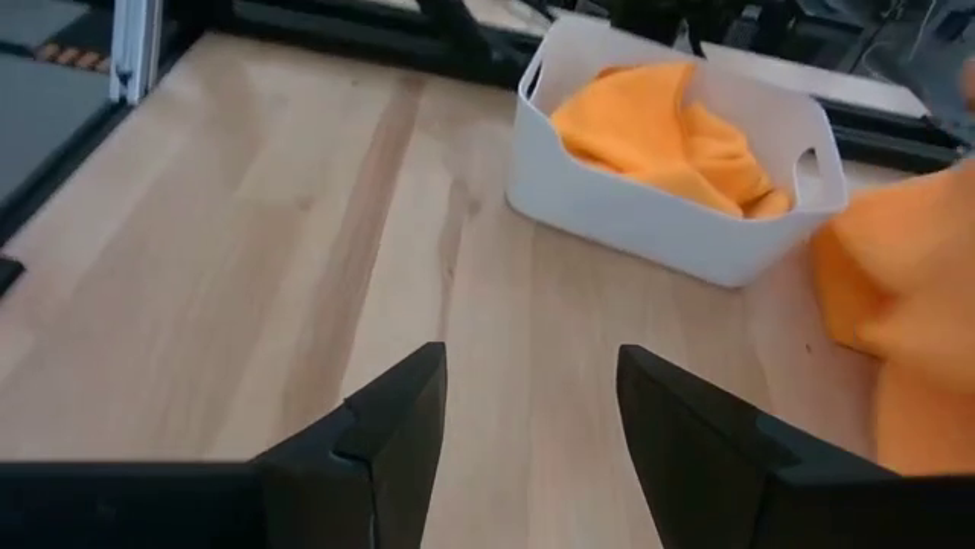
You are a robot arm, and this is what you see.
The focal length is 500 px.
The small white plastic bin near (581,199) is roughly 0.181 m across.
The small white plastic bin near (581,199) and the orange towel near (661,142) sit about 0.070 m from each other.
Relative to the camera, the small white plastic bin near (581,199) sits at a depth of 0.304 m.
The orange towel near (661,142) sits 0.320 m from the camera.
